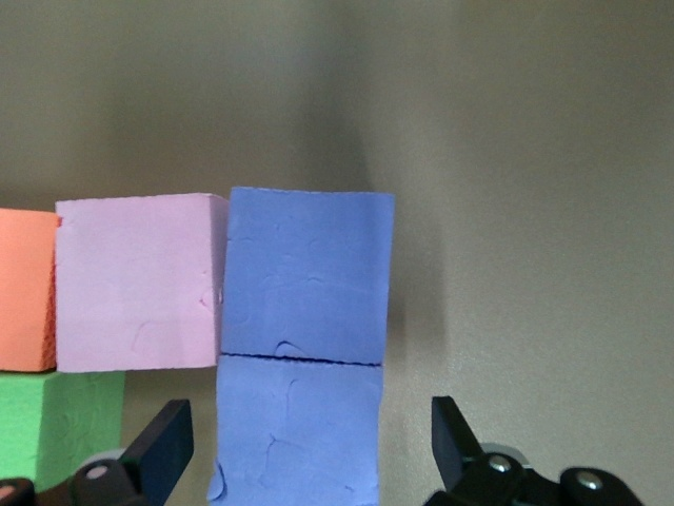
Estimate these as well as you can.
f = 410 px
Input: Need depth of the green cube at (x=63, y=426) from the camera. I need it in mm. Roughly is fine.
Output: ~161 mm
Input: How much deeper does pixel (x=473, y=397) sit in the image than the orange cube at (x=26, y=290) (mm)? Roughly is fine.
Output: ~44 mm
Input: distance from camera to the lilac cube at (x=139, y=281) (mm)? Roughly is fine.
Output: ~147 mm
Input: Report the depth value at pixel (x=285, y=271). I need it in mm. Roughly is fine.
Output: ~143 mm
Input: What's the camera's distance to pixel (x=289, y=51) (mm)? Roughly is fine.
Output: ~208 mm
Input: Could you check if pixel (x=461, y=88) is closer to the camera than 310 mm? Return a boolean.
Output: true
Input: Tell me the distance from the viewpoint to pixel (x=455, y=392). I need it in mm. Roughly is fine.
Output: ~194 mm
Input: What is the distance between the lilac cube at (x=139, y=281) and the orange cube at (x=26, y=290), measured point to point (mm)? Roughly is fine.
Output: ~43 mm
